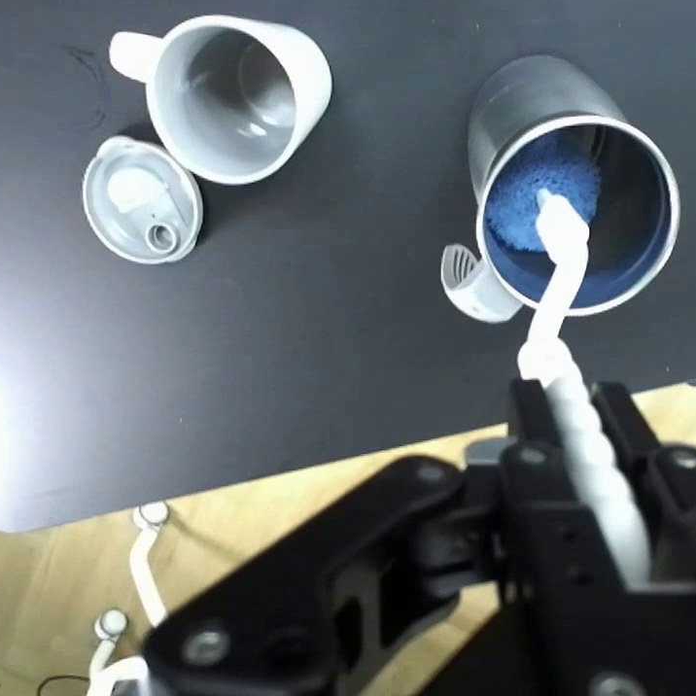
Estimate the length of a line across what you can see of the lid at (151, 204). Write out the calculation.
Real size ~ 9.0 cm
Edges: (82, 184), (201, 220)
Size in the image = sqrt((201 - 82)**2 + (220 - 184)**2) = 124 px
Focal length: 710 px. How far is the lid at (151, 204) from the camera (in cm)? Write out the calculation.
Depth = focal length * real size / size in the image = 710 * 9.0 / 124 = 51.5 cm
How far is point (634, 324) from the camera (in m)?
0.57
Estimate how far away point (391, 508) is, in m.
0.11
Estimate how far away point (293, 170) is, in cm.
52.9
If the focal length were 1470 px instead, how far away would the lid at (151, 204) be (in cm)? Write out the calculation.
Depth = focal length * real size / size in the image = 1470 * 9.0 / 124 = 106.7 cm
